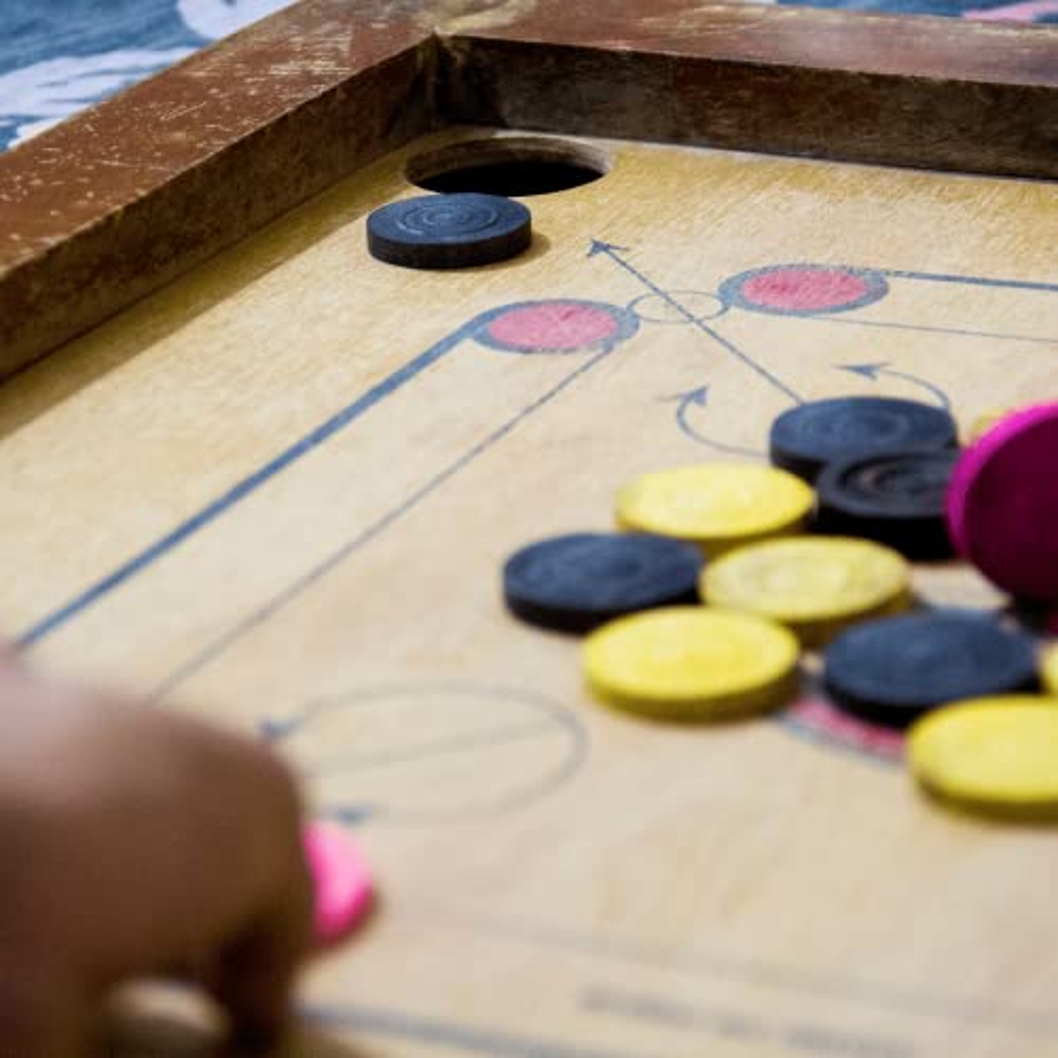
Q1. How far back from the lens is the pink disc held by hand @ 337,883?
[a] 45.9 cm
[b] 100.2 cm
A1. a

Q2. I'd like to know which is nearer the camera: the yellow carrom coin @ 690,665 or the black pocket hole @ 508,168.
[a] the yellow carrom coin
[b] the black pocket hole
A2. a

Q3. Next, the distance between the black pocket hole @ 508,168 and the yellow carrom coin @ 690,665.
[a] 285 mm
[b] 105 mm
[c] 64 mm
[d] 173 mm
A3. a

